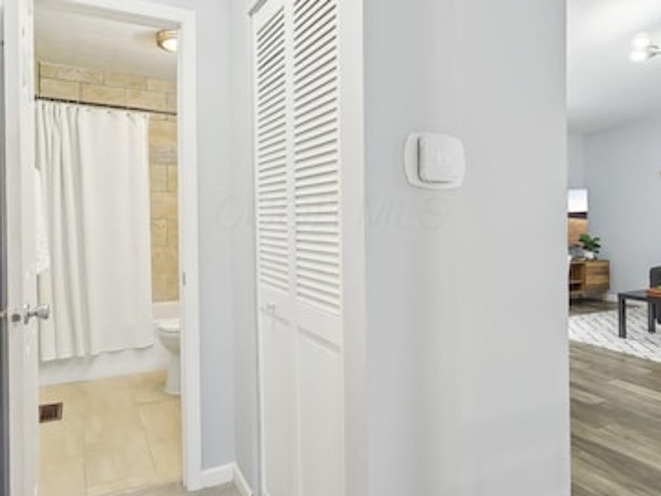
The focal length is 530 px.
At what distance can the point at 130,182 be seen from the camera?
3.95 meters

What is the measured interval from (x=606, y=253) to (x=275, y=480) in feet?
22.6

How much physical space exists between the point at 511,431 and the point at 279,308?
33.7 inches

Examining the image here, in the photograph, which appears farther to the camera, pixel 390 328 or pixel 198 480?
pixel 198 480

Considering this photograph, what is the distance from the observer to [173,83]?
416 cm

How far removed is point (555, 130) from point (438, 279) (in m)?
0.59

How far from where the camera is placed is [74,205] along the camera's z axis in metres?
3.76

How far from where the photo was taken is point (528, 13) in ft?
4.87

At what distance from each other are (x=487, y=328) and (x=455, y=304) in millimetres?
136

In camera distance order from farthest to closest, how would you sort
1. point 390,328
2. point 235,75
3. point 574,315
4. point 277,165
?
point 574,315
point 235,75
point 277,165
point 390,328

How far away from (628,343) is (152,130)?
14.5 ft

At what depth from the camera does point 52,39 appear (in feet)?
10.6

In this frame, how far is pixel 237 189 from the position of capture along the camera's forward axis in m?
2.31

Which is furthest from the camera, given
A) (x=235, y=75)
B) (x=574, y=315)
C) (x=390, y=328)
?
(x=574, y=315)

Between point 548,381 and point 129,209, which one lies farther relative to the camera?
point 129,209

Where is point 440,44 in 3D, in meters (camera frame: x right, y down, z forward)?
(0.29, -0.53, 1.35)

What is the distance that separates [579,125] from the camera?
23.6ft

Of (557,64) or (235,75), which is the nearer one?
(557,64)

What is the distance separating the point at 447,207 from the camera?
140 cm

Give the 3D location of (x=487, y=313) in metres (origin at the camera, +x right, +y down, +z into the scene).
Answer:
(0.43, 0.18, 1.48)

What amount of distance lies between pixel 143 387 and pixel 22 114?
8.54ft

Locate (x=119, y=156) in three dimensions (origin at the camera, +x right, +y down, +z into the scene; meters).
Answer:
(-1.56, -0.68, 3.89)

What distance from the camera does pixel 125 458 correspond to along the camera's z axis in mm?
2666
